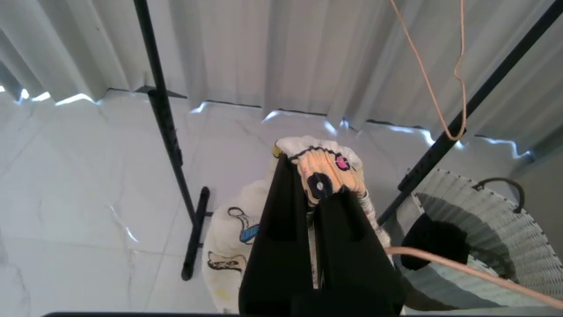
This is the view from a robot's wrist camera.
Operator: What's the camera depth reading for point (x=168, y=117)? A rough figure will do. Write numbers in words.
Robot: Sixty-eight centimetres.
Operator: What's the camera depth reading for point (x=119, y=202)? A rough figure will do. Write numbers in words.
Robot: One hundred twenty-four centimetres.
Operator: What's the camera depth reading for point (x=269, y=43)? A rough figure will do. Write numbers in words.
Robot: One hundred thirty-two centimetres.
